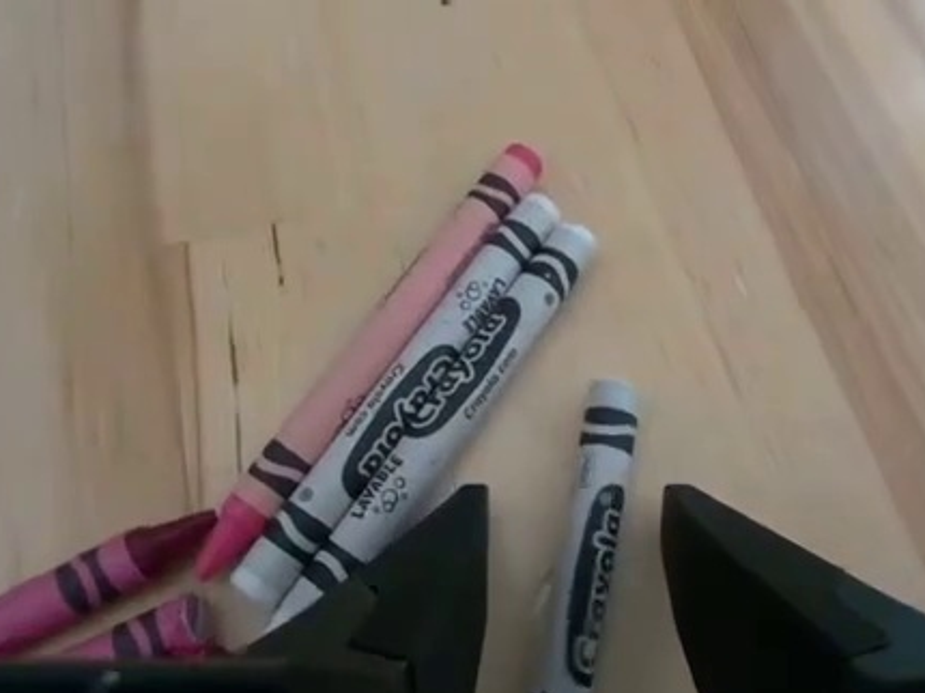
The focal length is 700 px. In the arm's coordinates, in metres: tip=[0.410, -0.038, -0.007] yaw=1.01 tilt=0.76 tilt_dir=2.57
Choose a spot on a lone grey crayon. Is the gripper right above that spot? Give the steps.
Lone grey crayon: at (592, 536)
Going straight down, the gripper lands at: (585, 510)
Gap right in the image ≈ 0.000 m
Gap up in the image ≈ -0.004 m
Image right, in the arm's axes = (cos(yaw), sin(yaw)) = (cos(1.01), sin(1.01)) = (0.532, 0.847)
Image up, in the arm's axes = (-sin(yaw), cos(yaw)) = (-0.847, 0.532)
Move = gap right × image right + gap up × image up = 0.000 × (0.532, 0.847) + (-0.004) × (-0.847, 0.532) = (0.003, -0.002) m
New position = tip + move = (0.410, -0.038) + (0.003, -0.002) = (0.413, -0.040) m
Length of the move = √(0.003² + (-0.002)²) = 0.004 m
Lined up (within 0.02 m)? 0.004 < 0.02, so yes
